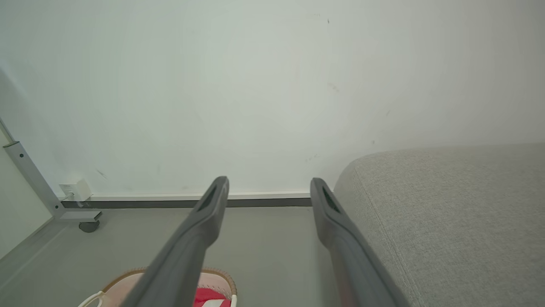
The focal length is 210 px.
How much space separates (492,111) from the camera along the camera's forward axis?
56.3 cm

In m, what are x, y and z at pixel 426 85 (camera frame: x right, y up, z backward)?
(0.431, 0.234, -0.554)

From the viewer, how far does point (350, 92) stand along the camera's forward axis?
586mm

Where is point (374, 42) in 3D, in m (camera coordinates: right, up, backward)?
(0.265, 0.327, -0.517)

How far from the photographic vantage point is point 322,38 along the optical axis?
0.53 m

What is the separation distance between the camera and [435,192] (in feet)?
0.93

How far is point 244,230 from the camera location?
741 millimetres

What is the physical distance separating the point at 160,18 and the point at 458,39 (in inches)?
30.55

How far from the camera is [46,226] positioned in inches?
29.02

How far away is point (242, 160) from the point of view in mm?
734

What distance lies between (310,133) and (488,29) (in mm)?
514

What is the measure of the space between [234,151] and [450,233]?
23.99 inches

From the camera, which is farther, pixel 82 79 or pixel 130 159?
pixel 130 159

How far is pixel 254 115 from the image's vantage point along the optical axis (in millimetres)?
647

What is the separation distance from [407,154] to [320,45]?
1.168ft

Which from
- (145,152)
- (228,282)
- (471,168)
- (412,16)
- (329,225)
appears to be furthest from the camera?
(145,152)

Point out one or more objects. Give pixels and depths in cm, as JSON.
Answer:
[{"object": "basket", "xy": [127, 281], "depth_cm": 45.2}, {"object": "seat", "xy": [446, 221], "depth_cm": 24.1}]

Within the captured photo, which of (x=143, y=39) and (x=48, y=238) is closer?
(x=143, y=39)
